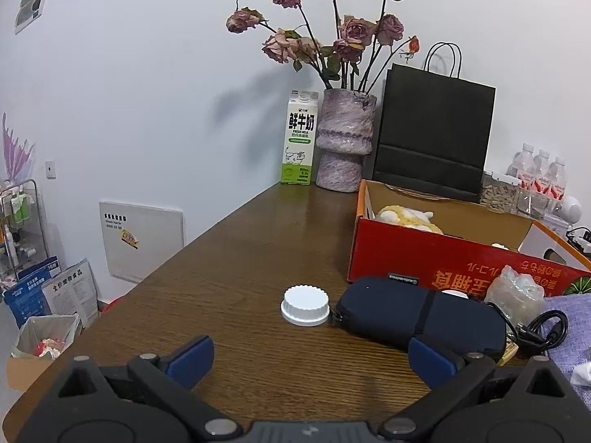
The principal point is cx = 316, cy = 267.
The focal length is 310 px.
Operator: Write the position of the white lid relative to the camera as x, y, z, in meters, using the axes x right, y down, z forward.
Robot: (-0.006, 0.036, 0.253)
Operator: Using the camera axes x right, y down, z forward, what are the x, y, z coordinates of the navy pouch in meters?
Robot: (0.084, 0.041, 0.222)
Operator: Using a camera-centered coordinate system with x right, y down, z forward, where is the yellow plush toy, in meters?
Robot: (0.126, -0.058, 0.382)
